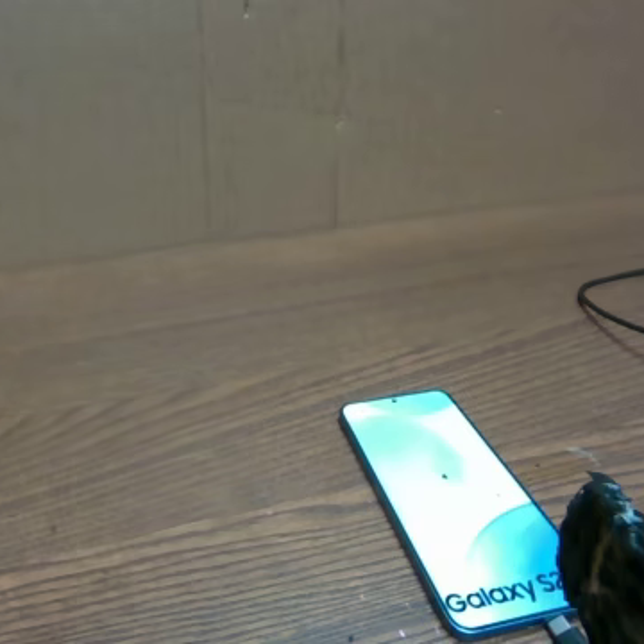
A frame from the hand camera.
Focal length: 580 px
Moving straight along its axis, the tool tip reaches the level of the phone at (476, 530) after 14.4 centimeters.
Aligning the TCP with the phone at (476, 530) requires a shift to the right.
